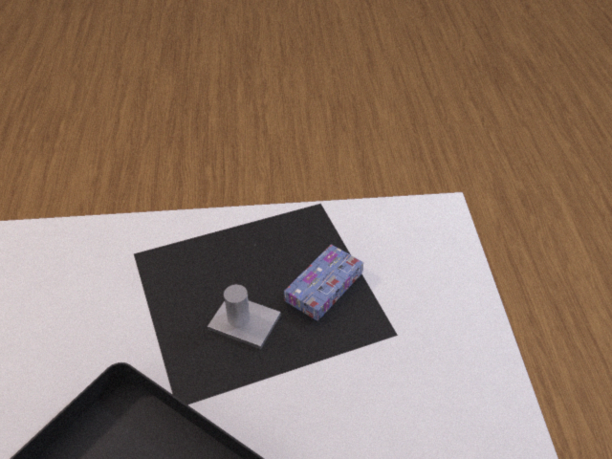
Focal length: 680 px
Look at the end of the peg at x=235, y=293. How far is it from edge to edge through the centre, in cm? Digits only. 3.5
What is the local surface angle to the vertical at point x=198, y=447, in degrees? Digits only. 90
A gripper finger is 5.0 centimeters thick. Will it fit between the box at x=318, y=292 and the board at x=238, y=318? No
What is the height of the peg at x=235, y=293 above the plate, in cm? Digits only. 6.0
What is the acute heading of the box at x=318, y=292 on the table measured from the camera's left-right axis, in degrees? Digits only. 53
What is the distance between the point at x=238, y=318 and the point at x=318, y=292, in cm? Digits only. 13.5
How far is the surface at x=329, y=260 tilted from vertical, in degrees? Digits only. 90
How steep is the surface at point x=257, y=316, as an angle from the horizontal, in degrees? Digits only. 0
